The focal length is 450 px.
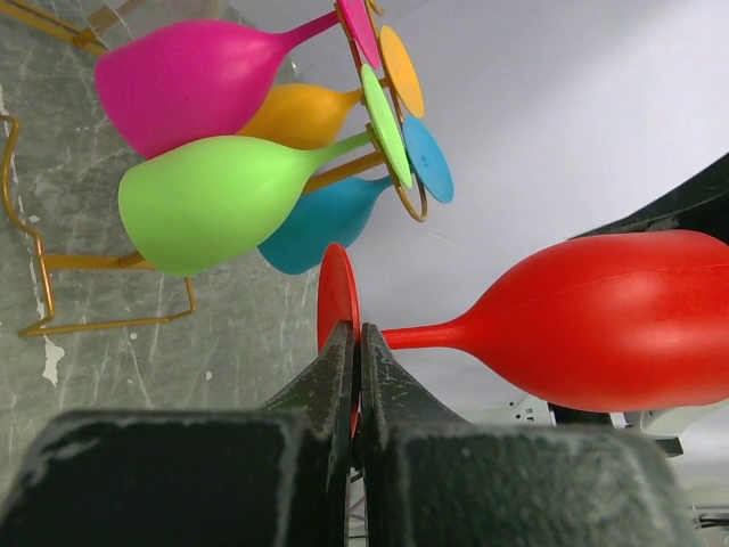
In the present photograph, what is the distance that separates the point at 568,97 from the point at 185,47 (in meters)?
0.724

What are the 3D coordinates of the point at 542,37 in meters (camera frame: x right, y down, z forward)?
(0.325, -0.434, 0.798)

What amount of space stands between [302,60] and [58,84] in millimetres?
637

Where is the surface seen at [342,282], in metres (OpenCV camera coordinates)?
(-0.008, 0.002, 0.162)

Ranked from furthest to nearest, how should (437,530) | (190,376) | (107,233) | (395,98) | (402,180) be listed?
(190,376) → (107,233) → (395,98) → (402,180) → (437,530)

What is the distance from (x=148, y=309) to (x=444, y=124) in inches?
25.57

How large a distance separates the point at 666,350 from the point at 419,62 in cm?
86.5

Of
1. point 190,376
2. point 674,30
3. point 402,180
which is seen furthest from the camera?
point 674,30

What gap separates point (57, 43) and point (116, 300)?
0.284 meters

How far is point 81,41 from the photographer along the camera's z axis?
19.50 inches

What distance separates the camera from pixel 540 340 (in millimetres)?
170

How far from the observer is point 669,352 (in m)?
0.163

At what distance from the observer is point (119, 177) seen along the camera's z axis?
49.5 cm

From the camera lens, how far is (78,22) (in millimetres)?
502

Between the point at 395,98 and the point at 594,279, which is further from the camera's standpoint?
the point at 395,98

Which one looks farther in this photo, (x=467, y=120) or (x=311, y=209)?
(x=467, y=120)

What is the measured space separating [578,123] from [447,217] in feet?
0.923

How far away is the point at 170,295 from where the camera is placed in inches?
20.22

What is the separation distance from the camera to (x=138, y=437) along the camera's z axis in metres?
0.035

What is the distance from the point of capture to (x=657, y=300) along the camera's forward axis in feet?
0.541

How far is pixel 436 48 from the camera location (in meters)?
0.880

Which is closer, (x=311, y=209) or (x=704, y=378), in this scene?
(x=704, y=378)

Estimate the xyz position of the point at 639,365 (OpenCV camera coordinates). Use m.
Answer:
(0.103, 0.033, 0.165)
